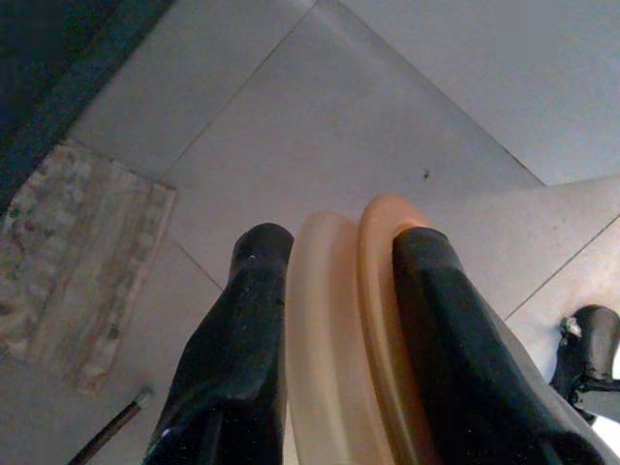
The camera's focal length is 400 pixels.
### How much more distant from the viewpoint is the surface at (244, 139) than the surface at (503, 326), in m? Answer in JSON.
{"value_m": 0.615}

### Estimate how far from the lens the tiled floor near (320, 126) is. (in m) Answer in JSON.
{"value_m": 0.658}

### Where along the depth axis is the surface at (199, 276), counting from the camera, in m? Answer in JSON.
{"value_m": 0.702}

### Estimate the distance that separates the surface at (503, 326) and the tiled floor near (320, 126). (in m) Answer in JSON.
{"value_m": 0.623}

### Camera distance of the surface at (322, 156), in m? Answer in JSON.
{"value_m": 0.659}

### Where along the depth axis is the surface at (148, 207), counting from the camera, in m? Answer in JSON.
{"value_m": 0.704}

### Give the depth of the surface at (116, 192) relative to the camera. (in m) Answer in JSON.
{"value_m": 0.708}

